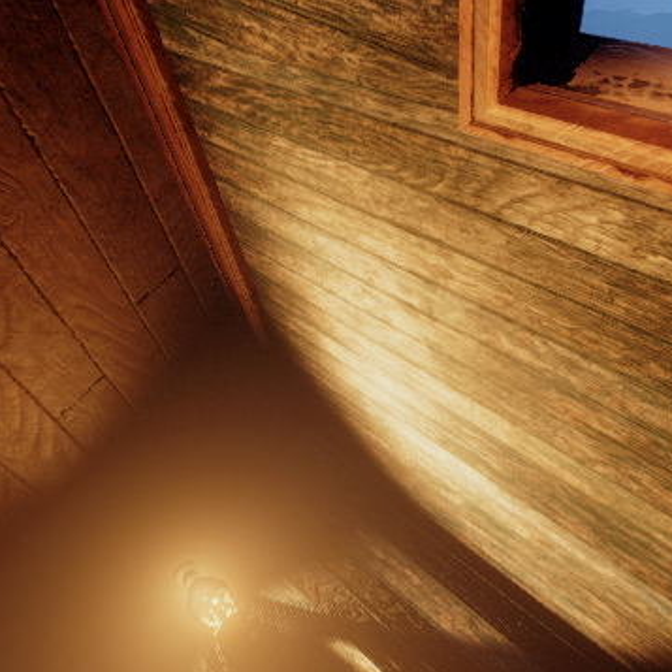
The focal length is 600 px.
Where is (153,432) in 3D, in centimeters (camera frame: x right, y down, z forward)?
(-112, 58, 360)

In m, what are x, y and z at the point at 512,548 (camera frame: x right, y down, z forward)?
(0.94, 1.14, 3.32)

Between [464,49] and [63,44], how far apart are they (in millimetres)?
1667

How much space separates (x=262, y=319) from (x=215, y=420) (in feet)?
2.90

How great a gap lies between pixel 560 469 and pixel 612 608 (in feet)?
3.39

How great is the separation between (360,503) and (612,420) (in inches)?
95.3

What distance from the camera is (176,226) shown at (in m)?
3.01

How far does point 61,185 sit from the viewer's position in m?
2.46

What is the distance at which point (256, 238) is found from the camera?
9.58ft

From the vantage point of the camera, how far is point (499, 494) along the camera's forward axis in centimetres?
297

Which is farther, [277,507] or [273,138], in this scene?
[277,507]

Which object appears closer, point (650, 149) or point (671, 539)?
point (650, 149)

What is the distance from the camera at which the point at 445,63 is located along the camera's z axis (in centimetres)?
148

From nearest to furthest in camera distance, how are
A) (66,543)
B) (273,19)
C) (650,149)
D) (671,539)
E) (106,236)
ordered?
(650,149), (273,19), (671,539), (106,236), (66,543)

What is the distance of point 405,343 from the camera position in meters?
2.59

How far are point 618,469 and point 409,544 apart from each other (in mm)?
2028

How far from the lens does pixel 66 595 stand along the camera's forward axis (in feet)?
12.1

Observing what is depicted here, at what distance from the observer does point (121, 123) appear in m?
2.54

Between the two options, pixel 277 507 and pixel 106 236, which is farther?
pixel 277 507

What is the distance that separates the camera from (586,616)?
3245 mm

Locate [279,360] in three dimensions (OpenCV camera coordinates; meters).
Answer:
(-0.38, 0.15, 3.89)

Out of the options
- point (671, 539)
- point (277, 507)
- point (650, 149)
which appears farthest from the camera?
point (277, 507)

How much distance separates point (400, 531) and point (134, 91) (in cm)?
301
